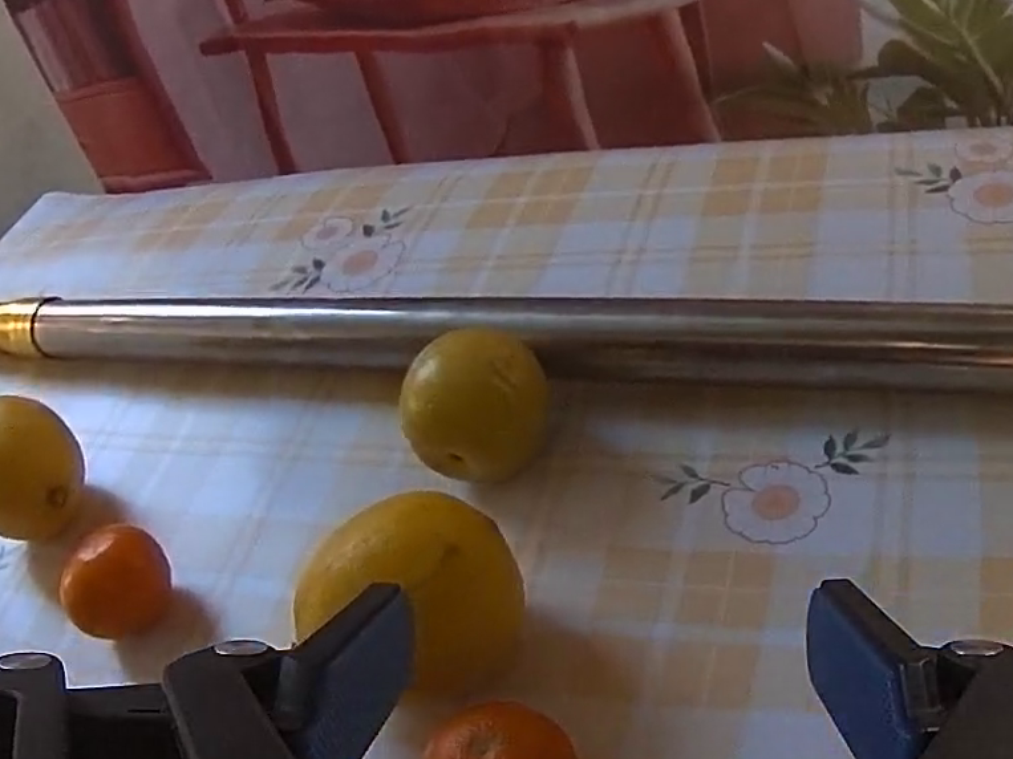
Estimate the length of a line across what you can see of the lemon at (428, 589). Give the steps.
Actual size ≈ 5.6 cm
Endpoints: (319, 544), (520, 628)
Apparent size = √((520 - 319)² + (628 - 544)²) = 218 px
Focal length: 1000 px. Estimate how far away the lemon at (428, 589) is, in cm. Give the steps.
Depth = focal length × actual size / apparent size = 1000 × 5.6 / 218 = 25.7 cm
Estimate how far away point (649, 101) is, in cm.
74.9
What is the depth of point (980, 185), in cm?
37.4
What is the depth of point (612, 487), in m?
0.306
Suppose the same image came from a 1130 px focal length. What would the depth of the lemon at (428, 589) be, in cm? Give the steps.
Depth = focal length × actual size / apparent size = 1130 × 5.6 / 218 = 29.0 cm
